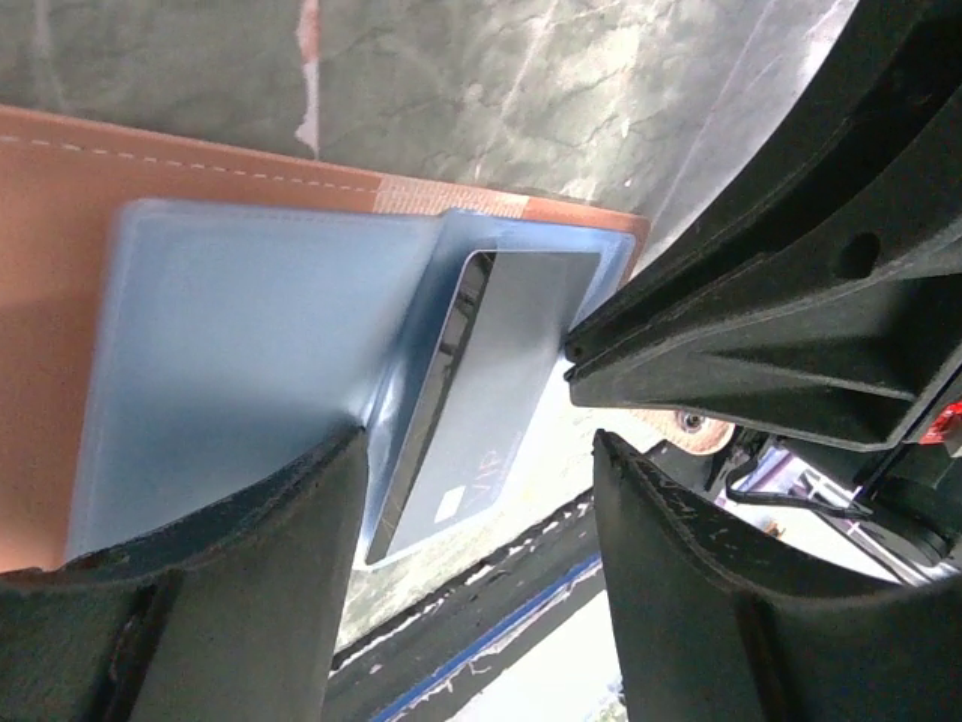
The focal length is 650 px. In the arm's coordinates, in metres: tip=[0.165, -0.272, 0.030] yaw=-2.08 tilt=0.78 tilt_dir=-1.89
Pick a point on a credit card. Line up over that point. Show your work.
Credit card: pixel (505, 363)
Where the gripper would land: (445, 415)
Error right in the image ≈ 0.021 m
Error up in the image ≈ 0.004 m
Image right, in the arm's axes = (cos(yaw), sin(yaw)) = (cos(-2.08), sin(-2.08)) = (-0.487, -0.873)
Image up, in the arm's axes = (-sin(yaw), cos(yaw)) = (0.873, -0.487)
Move = error right * image right + error up * image up = 0.021 * (-0.487, -0.873) + 0.004 * (0.873, -0.487) = (-0.007, -0.020) m
Goal = tip + move = (0.165, -0.272) + (-0.007, -0.020) = (0.158, -0.292) m
Distance to move = sqrt((-0.007)^2 + (-0.020)^2) = 0.021 m
Lined up to begin with (within 0.02 m)? 0.021 >= 0.02, so no
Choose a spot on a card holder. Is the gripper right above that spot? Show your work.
Card holder: pixel (5, 301)
Where the gripper would land: (445, 415)
Error right in the image ≈ -0.063 m
Error up in the image ≈ 0.062 m
Image right, in the arm's axes = (cos(yaw), sin(yaw)) = (cos(-2.08), sin(-2.08)) = (-0.487, -0.873)
Image up, in the arm's axes = (-sin(yaw), cos(yaw)) = (0.873, -0.487)
Move = error right * image right + error up * image up = -0.063 * (-0.487, -0.873) + 0.062 * (0.873, -0.487) = (0.085, 0.025) m
Goal = tip + move = (0.165, -0.272) + (0.085, 0.025) = (0.250, -0.247) m
Distance to move = sqrt(0.085^2 + 0.025^2) = 0.089 m
Lined up (within 0.02 m)? 0.089 >= 0.02, so no
